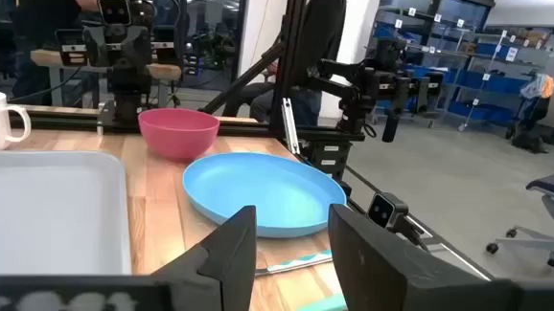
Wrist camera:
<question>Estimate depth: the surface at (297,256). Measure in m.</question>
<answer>0.385 m</answer>
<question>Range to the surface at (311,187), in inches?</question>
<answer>21.4 in</answer>
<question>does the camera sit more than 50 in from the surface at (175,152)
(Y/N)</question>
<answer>N</answer>
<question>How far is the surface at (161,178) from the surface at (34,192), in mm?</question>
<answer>172 mm</answer>
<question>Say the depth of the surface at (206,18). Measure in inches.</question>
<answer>138.5 in</answer>
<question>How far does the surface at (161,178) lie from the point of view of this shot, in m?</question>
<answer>0.507 m</answer>
